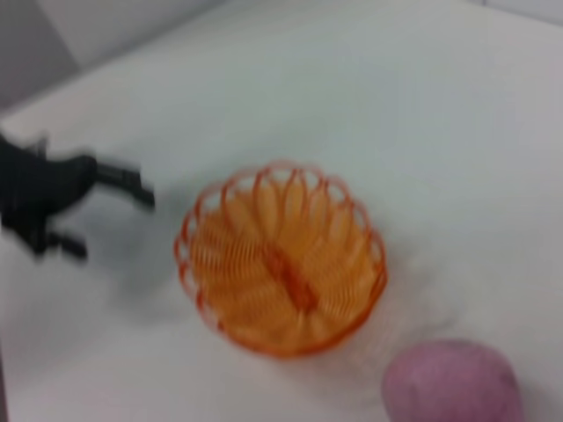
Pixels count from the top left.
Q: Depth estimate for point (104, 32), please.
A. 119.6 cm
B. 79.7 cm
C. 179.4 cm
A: B. 79.7 cm
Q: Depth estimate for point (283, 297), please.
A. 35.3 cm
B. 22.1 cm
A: A. 35.3 cm
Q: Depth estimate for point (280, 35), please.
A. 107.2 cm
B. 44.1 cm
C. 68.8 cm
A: C. 68.8 cm
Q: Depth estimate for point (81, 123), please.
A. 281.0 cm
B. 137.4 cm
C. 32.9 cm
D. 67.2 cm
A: D. 67.2 cm
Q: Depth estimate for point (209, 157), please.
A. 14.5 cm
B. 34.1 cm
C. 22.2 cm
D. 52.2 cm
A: D. 52.2 cm
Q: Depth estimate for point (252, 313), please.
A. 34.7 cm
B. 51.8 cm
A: A. 34.7 cm
